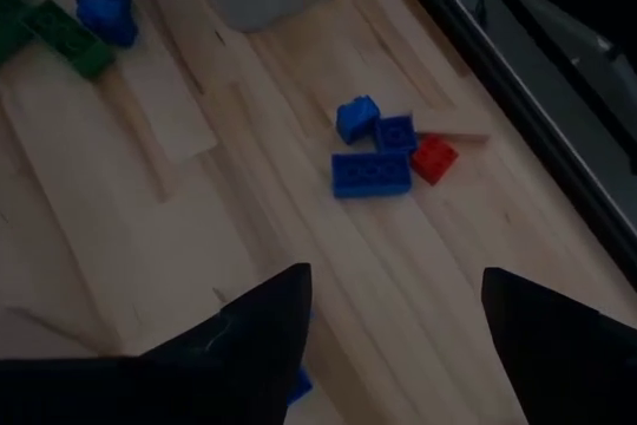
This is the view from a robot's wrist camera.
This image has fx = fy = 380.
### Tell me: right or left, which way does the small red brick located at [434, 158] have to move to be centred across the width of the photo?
left

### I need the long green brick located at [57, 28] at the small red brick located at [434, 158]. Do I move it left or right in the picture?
right

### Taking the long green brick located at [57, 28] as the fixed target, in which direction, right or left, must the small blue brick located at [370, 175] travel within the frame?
left

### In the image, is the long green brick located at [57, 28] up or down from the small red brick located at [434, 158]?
up

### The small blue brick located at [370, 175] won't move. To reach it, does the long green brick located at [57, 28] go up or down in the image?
down

